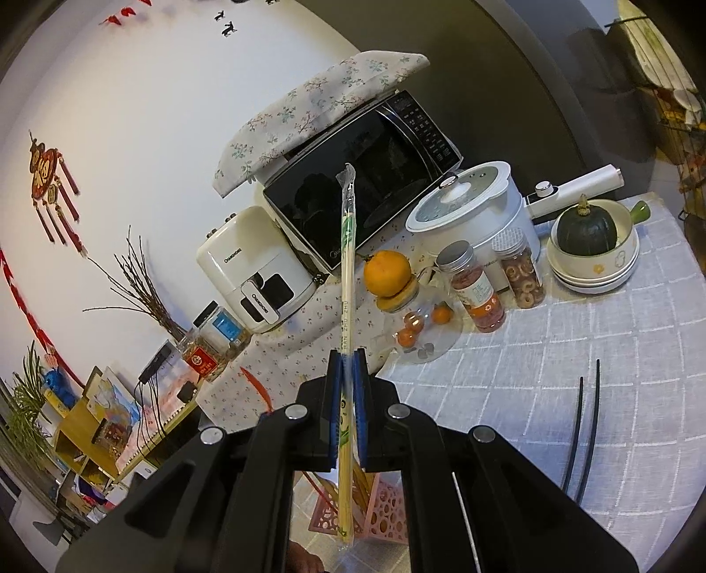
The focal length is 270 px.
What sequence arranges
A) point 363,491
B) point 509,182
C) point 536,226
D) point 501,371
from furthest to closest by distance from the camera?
point 536,226
point 509,182
point 501,371
point 363,491

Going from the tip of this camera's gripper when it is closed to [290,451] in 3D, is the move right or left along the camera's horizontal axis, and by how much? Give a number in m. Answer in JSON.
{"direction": "left", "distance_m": 0.017}

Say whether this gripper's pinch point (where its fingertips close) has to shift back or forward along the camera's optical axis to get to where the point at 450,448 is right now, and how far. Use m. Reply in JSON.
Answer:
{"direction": "back", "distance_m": 0.065}

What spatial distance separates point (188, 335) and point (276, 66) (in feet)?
3.201

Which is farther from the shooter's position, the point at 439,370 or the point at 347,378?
the point at 439,370

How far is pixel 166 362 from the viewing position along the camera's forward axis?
89.5 cm

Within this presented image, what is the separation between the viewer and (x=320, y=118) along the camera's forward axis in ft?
1.657

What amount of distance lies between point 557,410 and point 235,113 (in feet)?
3.656

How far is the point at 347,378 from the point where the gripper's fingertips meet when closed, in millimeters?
21

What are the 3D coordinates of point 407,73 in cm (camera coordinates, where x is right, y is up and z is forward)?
(14.1, 51.5, 47.5)

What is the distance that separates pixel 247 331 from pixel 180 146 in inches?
27.54

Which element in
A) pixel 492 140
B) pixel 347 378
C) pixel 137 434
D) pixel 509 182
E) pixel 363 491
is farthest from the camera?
pixel 137 434

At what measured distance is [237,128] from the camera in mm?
755

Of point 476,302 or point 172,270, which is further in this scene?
point 172,270

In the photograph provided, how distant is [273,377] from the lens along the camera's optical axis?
68.8 cm

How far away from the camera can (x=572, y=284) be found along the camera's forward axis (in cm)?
28.7

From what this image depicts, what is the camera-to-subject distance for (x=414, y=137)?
21.87 inches

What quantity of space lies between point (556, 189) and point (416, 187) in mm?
331

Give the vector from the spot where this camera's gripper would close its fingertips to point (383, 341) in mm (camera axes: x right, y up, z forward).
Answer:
(90, -94, 569)

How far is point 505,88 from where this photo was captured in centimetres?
44.1

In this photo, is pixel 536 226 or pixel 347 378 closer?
pixel 347 378

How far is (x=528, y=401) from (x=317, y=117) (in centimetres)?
63.7

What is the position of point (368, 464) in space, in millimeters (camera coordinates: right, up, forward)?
(6, -48, 64)

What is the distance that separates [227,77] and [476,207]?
0.974 metres

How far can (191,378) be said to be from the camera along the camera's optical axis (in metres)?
0.796

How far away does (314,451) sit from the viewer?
0.066m

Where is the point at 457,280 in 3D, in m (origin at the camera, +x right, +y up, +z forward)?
(0.158, 0.016, 0.369)
